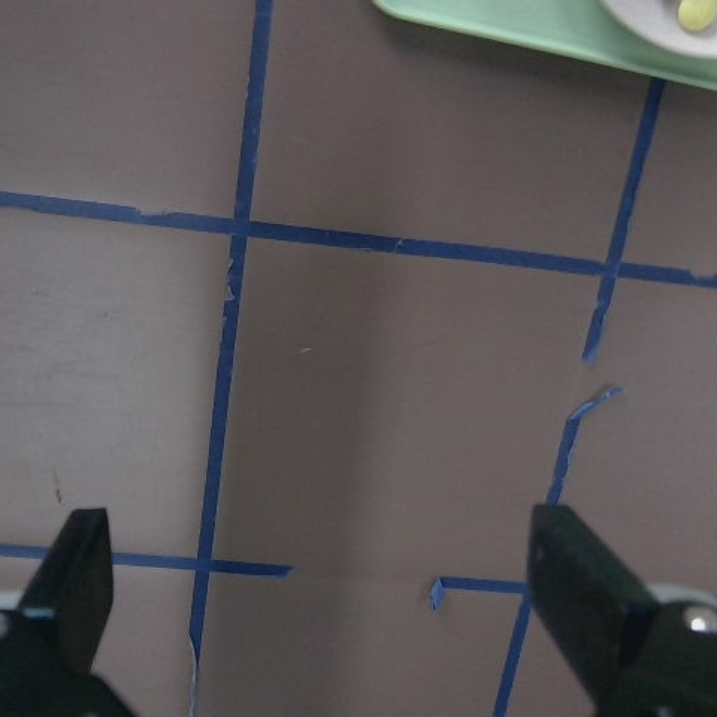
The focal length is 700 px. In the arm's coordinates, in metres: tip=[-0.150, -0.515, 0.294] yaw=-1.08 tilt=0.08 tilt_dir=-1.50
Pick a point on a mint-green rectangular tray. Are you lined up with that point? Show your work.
Mint-green rectangular tray: pixel (575, 29)
Where the gripper would land: (262, 308)
Error right in the image: about 0.185 m
Error up in the image: about 0.162 m
Image right, in the arm's axes = (cos(yaw), sin(yaw)) = (cos(-1.08), sin(-1.08)) = (0.471, -0.882)
Image up, in the arm's axes = (-sin(yaw), cos(yaw)) = (0.882, 0.471)
Move = error right * image right + error up * image up = 0.185 * (0.471, -0.882) + 0.162 * (0.882, 0.471) = (0.230, -0.087) m
Goal = tip + move = (-0.150, -0.515) + (0.230, -0.087) = (0.080, -0.602) m
Distance to move = sqrt(0.230^2 + (-0.087)^2) = 0.246 m
Lined up (within 0.02 m)? 0.246 >= 0.02, so no
